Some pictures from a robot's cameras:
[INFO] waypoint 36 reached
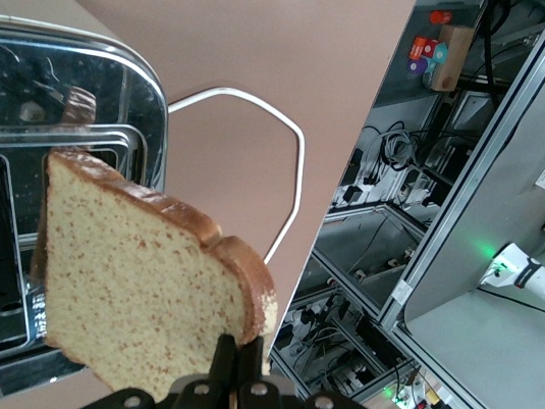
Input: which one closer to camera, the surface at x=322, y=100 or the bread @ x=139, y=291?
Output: the bread @ x=139, y=291
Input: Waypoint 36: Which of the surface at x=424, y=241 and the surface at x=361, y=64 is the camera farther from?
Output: the surface at x=424, y=241
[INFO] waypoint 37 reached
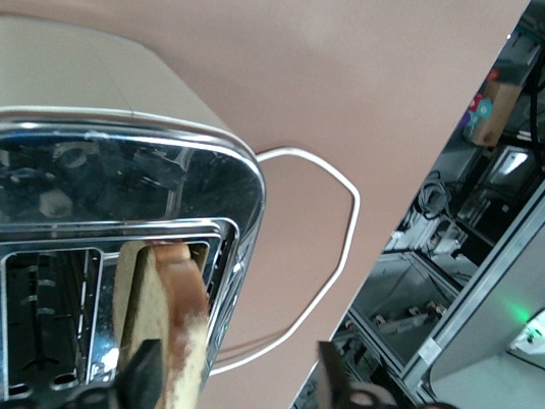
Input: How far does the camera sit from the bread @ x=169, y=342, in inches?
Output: about 6.9 inches
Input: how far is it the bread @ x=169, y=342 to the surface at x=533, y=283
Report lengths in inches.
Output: about 55.5 inches
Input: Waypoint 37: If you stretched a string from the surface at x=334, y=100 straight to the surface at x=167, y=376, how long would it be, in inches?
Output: about 13.6 inches
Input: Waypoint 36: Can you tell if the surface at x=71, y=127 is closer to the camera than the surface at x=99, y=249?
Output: no
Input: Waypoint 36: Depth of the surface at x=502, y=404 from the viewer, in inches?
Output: about 48.4 inches
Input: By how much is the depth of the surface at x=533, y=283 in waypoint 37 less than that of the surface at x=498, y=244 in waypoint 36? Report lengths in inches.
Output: 11.9 inches
